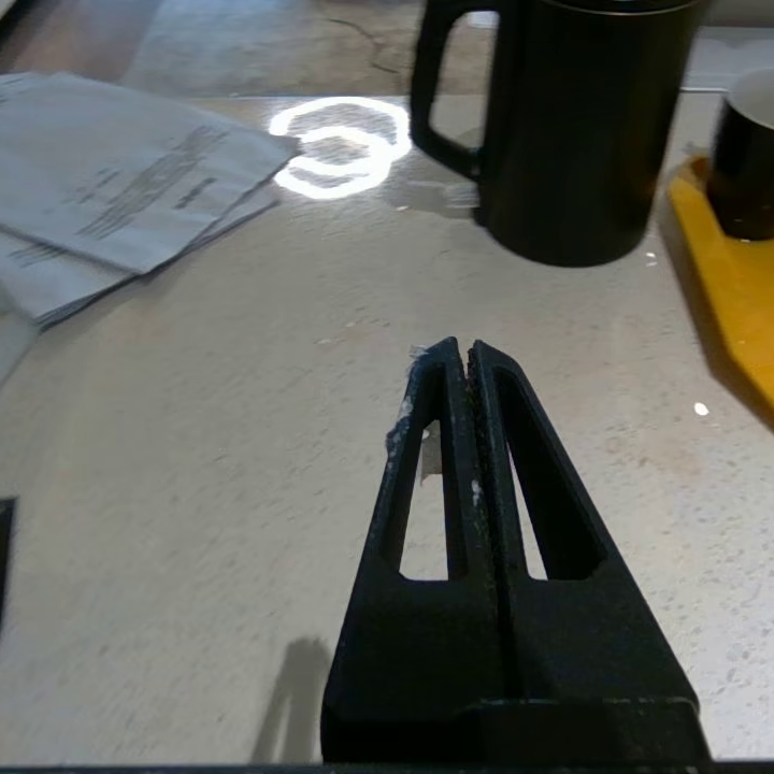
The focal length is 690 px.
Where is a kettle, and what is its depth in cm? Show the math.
Position in the image: (563, 168)
Opposite edges: (411, 133), (669, 133)
Size in pixels = 669 − 411 = 258 px
Actual size ≈ 17.3 cm
Depth = focal length × actual size / size in pixels = 690 × 17.3 / 258 = 46.3 cm
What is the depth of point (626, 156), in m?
0.452
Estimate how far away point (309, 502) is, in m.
0.395
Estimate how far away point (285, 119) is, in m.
0.647
